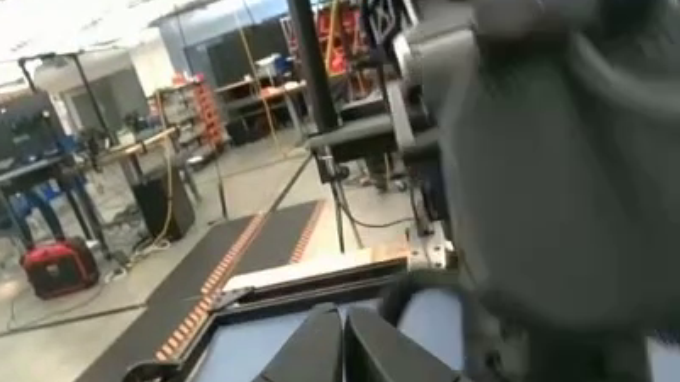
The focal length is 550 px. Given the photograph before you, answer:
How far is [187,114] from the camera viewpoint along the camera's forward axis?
490.9 centimetres

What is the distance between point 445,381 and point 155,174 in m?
4.572

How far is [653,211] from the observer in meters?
0.126

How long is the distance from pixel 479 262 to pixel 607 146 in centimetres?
3.9

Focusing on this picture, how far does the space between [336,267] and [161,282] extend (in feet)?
9.073

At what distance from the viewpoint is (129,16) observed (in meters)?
4.911

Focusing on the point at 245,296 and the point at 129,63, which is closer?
the point at 245,296

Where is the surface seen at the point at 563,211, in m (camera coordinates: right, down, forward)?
(0.051, 0.005, 0.130)

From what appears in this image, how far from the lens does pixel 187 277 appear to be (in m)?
3.288

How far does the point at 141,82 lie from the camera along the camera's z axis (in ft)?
15.861

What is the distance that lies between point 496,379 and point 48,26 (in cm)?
531.8

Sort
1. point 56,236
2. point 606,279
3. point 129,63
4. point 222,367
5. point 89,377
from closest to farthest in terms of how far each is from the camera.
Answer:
point 606,279, point 222,367, point 89,377, point 56,236, point 129,63

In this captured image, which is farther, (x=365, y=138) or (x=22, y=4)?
(x=22, y=4)

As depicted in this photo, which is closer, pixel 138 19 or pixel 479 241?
pixel 479 241

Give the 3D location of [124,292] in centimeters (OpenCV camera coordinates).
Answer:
(-135.6, 63.7, 331.1)

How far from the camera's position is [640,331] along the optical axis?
0.392ft

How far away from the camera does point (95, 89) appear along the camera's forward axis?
449.1 centimetres

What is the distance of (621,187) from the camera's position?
0.129 meters

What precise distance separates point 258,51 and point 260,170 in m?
1.091

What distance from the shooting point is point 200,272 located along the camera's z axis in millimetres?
3323

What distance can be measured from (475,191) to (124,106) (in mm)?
4902

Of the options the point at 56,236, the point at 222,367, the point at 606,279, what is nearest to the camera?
the point at 606,279

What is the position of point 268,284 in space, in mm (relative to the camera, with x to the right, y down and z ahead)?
(-115, 149, 864)
